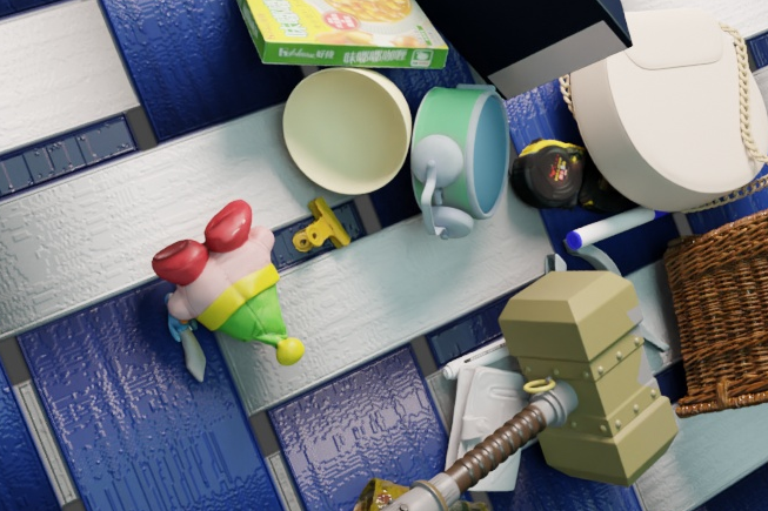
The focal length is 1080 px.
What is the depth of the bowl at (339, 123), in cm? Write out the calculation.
Edge pixels: (282, 131), (411, 131)
True span across the view ~ 11.9 cm
Span in pixels = 411 - 282 = 129 px
Depth = focal length * true span / span in pixels = 1080 * 11.9 / 129 = 99.6 cm
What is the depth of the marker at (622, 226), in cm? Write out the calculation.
Edge pixels: (566, 247), (661, 211)
True span across the view ~ 10.4 cm
Span in pixels = sqrt((661 - 566)**2 + (247 - 211)**2) = 102 px
Depth = focal length * true span / span in pixels = 1080 * 10.4 / 102 = 110.1 cm
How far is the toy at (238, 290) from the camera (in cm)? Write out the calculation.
Edge pixels: (236, 199), (282, 365)
True span across the view ~ 14.7 cm
Span in pixels = sqrt((282 - 236)**2 + (365 - 199)**2) = 172 px
Depth = focal length * true span / span in pixels = 1080 * 14.7 / 172 = 92.3 cm
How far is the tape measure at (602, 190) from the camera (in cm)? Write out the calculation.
Edge pixels: (585, 157), (632, 208)
True span across the view ~ 7.2 cm
Span in pixels = sqrt((632 - 585)**2 + (208 - 157)**2) = 69 px
Depth = focal length * true span / span in pixels = 1080 * 7.2 / 69 = 112.7 cm
